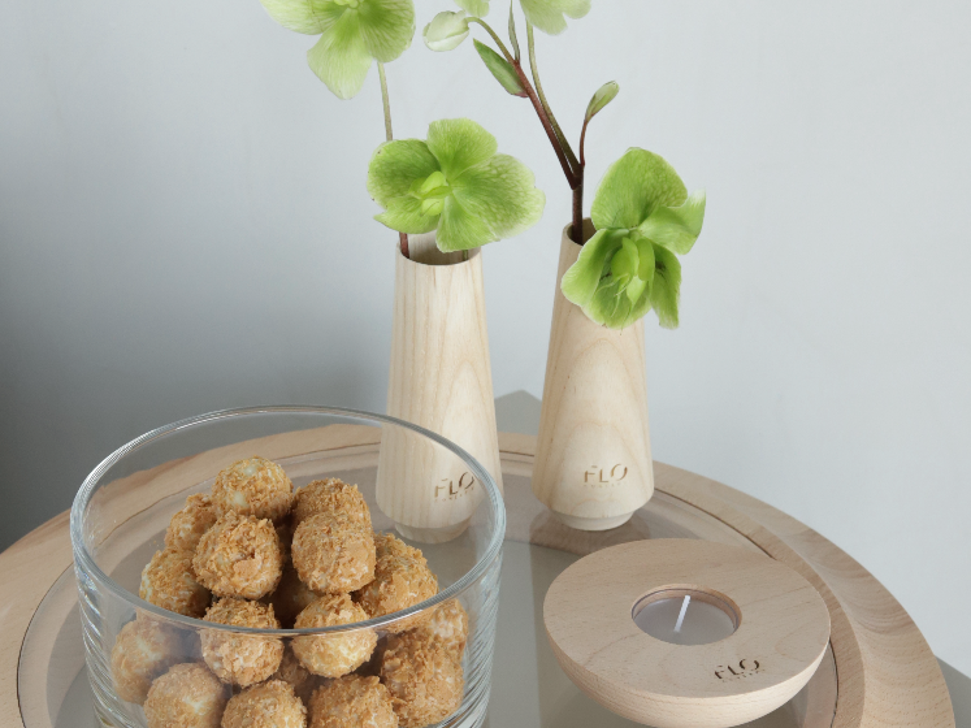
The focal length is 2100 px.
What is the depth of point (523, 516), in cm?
93.8
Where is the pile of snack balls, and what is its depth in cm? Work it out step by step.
Position in the image: (276, 592)
Endpoints: (139, 594), (462, 662)
Apparent size = sqrt((462 - 139)^2 + (662 - 594)^2) = 330 px
Real size: about 11.5 cm
Depth = focal length * real size / apparent size = 2100 * 11.5 / 330 = 73.2 cm
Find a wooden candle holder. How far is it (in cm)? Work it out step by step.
Position in the image: (685, 670)
Endpoints: (545, 622), (824, 644)
Apparent size = sqrt((824 - 545)^2 + (644 - 622)^2) = 280 px
Real size: about 10.3 cm
Depth = focal length * real size / apparent size = 2100 * 10.3 / 280 = 77.2 cm
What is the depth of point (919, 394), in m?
1.101
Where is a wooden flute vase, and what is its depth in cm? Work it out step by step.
Position in the image: (438, 393)
Endpoints: (433, 239), (433, 541)
Apparent size = 541 - 239 = 302 px
Real size: about 12.4 cm
Depth = focal length * real size / apparent size = 2100 * 12.4 / 302 = 86.2 cm
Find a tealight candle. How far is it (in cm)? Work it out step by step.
Position in the image: (685, 616)
Endpoints: (632, 612), (737, 620)
Apparent size = sqrt((737 - 632)^2 + (620 - 612)^2) = 105 px
Real size: about 4.0 cm
Depth = focal length * real size / apparent size = 2100 * 4.0 / 105 = 80.0 cm
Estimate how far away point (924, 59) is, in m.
0.996
